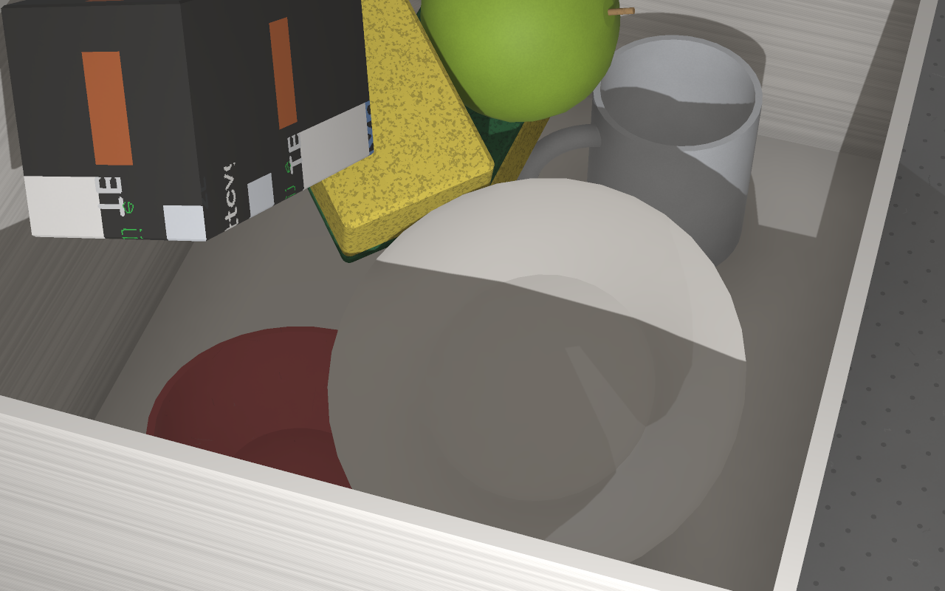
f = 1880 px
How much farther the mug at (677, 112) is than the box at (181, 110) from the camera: 29 cm.
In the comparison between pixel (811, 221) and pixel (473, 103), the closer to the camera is pixel (473, 103).
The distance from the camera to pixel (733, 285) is 83 cm.
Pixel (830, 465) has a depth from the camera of 77 cm.
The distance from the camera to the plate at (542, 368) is 69 cm.
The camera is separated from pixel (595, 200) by 69 cm.
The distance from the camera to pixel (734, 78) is 82 cm.
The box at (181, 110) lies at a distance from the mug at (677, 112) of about 34 cm.
